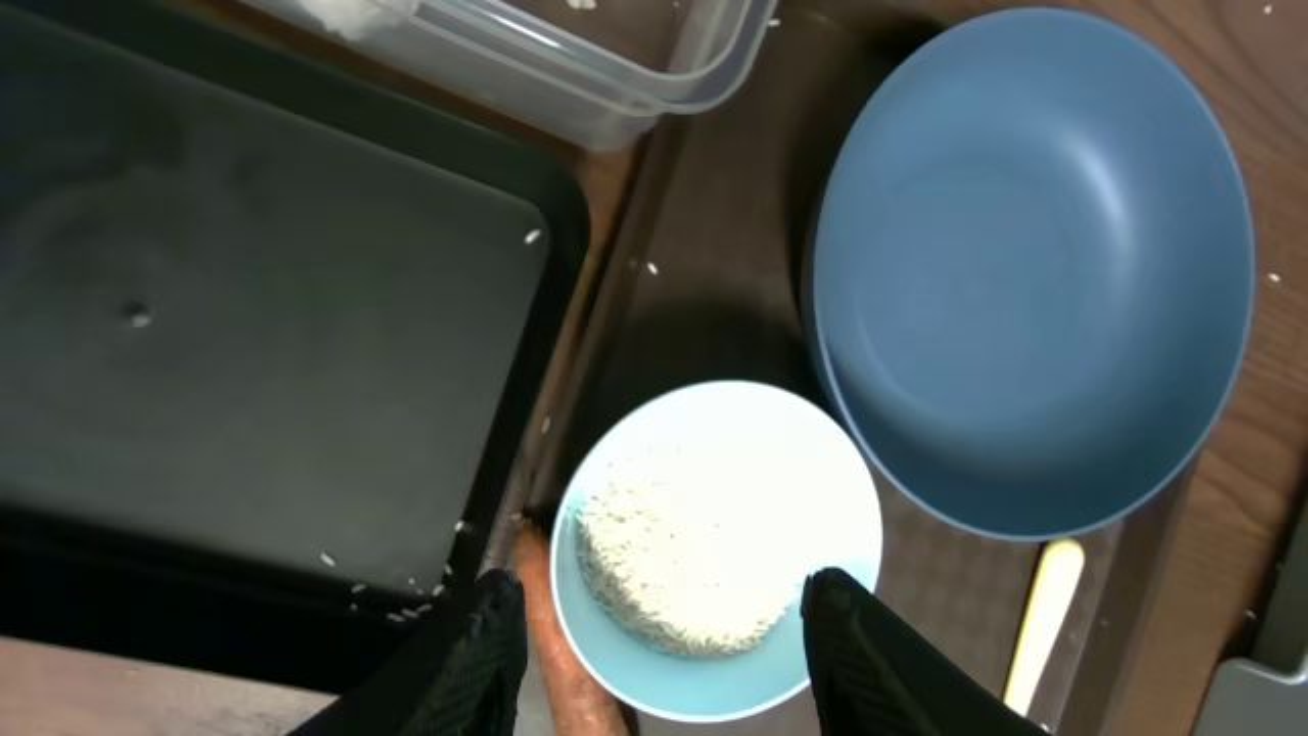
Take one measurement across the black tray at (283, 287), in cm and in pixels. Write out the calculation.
Actual span ≈ 20.5 cm
Edges: (198, 666), (303, 64)
Apparent span = √((303 - 198)² + (666 - 64)²) = 611 px
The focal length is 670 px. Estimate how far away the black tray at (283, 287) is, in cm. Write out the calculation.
Distance from the camera = focal length · actual span / apparent span = 670 · 20.5 / 611 = 22.5 cm
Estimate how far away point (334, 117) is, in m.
0.233
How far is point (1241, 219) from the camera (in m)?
0.274
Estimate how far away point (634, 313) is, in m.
0.266
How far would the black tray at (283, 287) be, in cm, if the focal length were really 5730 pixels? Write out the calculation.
Distance from the camera = focal length · actual span / apparent span = 5730 · 20.5 / 611 = 192.3 cm
